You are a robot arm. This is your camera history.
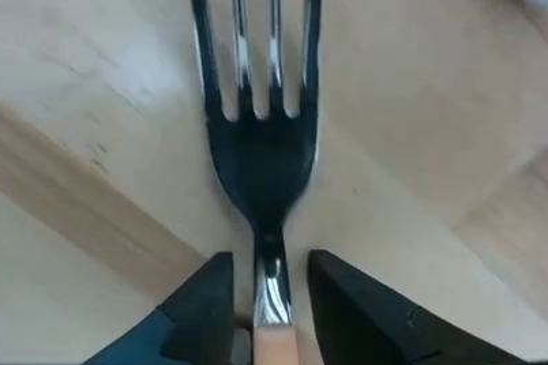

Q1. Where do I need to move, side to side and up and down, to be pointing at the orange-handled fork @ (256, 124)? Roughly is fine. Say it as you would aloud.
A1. Left by one centimetre, up by four centimetres.

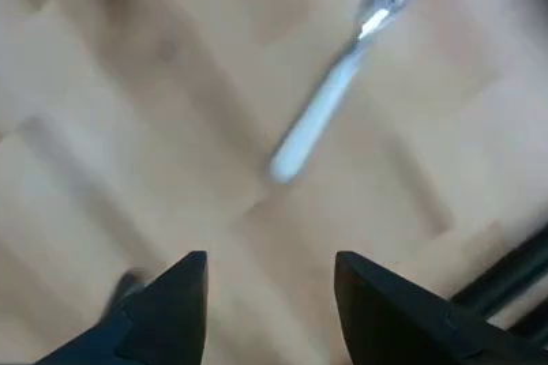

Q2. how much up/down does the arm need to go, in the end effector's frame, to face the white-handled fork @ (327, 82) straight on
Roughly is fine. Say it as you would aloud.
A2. Up by three centimetres.

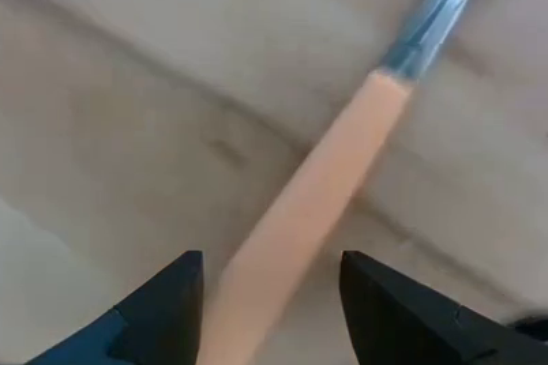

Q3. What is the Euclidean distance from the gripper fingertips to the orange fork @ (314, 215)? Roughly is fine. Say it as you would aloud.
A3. Two centimetres.

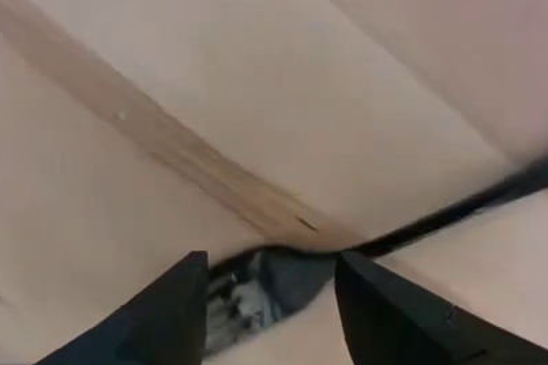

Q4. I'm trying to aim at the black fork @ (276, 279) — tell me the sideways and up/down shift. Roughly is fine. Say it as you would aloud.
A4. Left by zero centimetres, down by one centimetre.

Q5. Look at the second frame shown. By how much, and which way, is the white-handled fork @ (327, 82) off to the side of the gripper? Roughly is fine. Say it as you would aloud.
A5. Right by five centimetres.

